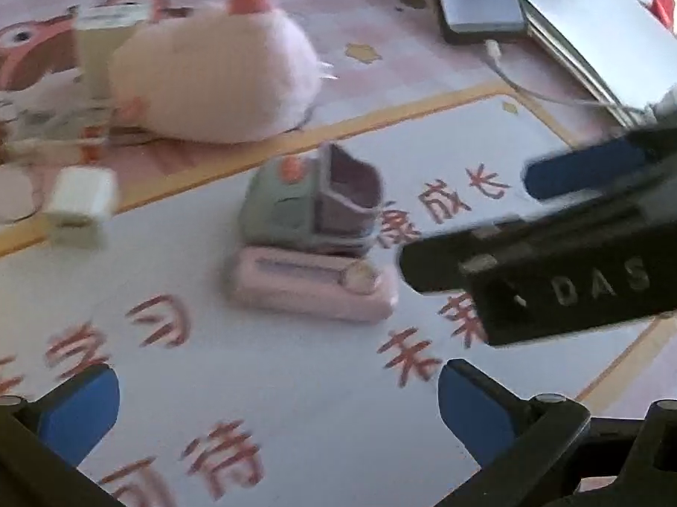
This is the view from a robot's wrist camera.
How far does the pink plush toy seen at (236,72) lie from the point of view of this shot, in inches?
Roughly 9.8 inches
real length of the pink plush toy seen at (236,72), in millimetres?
Roughly 103 millimetres
